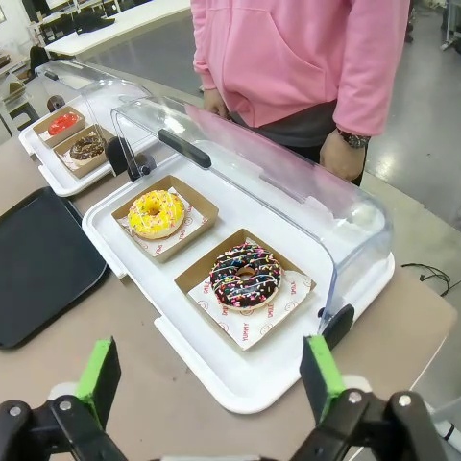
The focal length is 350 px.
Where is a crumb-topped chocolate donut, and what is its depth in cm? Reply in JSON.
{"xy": [90, 146], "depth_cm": 75.1}
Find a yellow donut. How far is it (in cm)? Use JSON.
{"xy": [156, 215], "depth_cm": 54.4}
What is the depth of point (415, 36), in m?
2.652
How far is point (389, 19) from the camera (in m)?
0.399
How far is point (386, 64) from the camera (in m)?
0.458
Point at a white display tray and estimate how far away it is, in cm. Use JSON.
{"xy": [248, 379], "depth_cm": 38.4}
